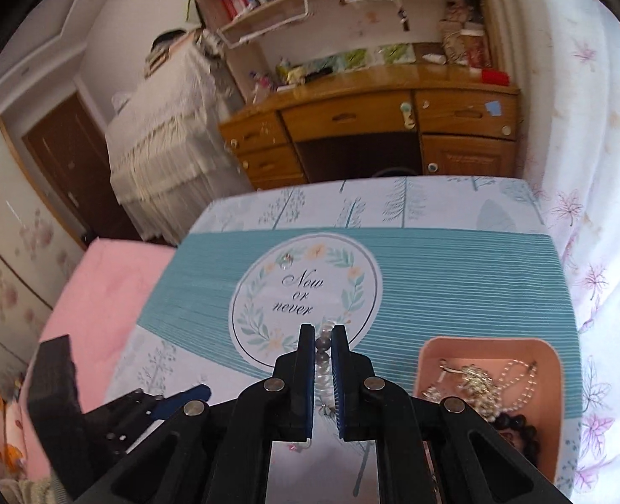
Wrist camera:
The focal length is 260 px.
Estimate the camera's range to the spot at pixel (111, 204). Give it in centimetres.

206.4 cm or so.

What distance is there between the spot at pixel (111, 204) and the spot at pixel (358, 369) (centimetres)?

About 293.2 cm, straight-line.

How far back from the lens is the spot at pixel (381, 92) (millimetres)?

Close to 687 mm.

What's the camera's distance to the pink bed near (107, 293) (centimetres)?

The pink bed near (107, 293) sits about 83.3 cm away.

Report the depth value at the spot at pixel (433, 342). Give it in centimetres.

Somewhere near 17.5 cm.

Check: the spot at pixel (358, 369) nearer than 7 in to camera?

yes

